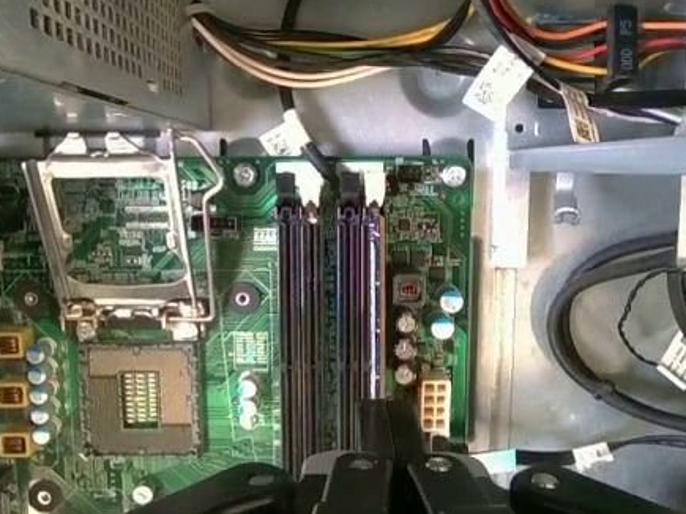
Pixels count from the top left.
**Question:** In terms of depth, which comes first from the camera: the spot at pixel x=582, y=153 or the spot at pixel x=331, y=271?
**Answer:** Going with the spot at pixel x=582, y=153.

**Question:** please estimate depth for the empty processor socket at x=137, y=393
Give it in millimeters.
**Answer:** 225 millimeters.

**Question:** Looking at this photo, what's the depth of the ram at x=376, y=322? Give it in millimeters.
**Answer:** Close to 213 millimeters.

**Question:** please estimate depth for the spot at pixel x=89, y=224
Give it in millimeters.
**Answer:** I'd estimate 216 millimeters.

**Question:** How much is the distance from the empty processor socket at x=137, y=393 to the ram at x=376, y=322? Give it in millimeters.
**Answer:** Roughly 90 millimeters in a straight line.

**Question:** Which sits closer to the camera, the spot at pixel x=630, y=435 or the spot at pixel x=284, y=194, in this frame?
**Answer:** The spot at pixel x=284, y=194 is closest.

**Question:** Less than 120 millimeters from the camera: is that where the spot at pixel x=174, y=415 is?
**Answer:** no

